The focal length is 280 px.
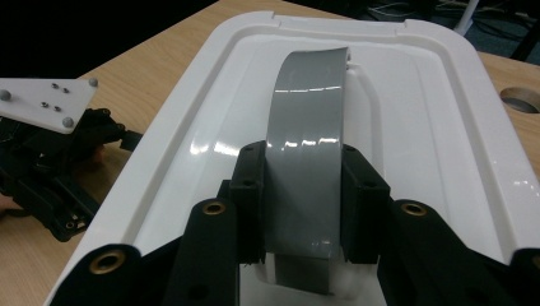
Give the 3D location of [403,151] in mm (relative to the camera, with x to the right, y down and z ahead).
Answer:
(63, -1, 130)

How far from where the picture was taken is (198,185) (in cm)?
11.6

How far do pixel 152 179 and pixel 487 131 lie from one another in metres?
0.149

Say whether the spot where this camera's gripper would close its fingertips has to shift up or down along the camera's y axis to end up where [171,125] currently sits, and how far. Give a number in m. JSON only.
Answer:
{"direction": "up", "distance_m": 0.020}

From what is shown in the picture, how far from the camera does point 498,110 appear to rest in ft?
0.461

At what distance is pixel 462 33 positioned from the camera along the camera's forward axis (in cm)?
154.9

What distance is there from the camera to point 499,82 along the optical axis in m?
0.356

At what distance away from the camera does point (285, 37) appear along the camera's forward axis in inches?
8.19

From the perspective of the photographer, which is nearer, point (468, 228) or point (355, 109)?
point (468, 228)

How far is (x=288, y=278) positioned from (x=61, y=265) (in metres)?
0.257

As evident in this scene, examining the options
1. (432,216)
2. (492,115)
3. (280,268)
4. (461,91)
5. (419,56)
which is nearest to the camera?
(432,216)

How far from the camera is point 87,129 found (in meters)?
0.264

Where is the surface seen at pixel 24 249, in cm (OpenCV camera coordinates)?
(-23.2, 9.1, 26.0)

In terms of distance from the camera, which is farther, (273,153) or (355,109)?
(355,109)

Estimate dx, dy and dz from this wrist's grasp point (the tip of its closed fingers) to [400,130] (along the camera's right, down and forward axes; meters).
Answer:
(0.058, -0.018, 0.029)

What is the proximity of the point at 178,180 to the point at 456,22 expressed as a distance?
2041 mm

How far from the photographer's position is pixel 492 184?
4.10 inches

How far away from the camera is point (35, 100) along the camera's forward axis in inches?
7.77

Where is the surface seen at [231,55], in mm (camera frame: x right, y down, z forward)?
(-27, -69, 196)

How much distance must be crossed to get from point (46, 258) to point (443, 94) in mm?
348

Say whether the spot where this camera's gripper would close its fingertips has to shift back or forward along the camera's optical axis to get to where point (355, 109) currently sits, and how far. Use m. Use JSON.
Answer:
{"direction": "forward", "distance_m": 0.047}

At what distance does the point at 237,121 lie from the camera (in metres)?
0.151

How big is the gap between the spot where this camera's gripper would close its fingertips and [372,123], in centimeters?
6.3

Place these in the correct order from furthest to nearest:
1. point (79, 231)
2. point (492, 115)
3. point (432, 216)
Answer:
point (79, 231)
point (492, 115)
point (432, 216)

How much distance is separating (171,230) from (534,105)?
443 mm

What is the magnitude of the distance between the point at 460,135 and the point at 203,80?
144 millimetres

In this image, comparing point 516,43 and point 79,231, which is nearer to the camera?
point 79,231
